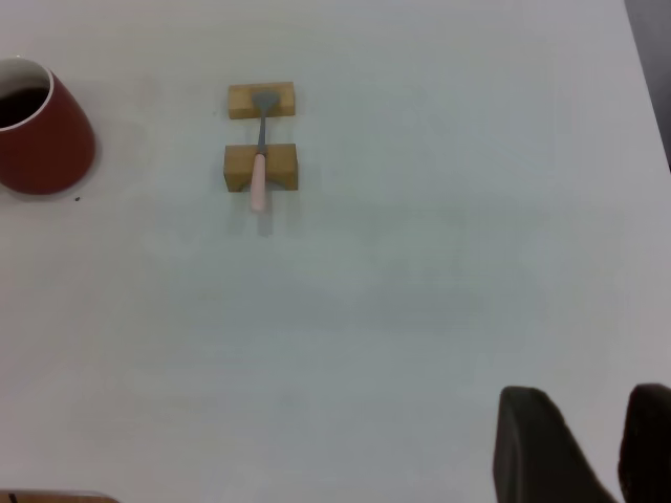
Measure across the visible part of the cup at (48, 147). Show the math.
True size ~ 10.6 cm
Opposite edges: (48, 69), (48, 194)
Size in the image = 194 - 69 = 125 px
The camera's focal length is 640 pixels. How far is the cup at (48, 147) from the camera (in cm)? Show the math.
Distance = focal length * true size / size in the image = 640 * 10.6 / 125 = 54.3 cm
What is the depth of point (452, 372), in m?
0.483
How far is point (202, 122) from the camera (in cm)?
59.8
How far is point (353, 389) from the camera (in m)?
0.478
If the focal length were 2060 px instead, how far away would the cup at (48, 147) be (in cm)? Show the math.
Distance = focal length * true size / size in the image = 2060 * 10.6 / 125 = 174.7 cm
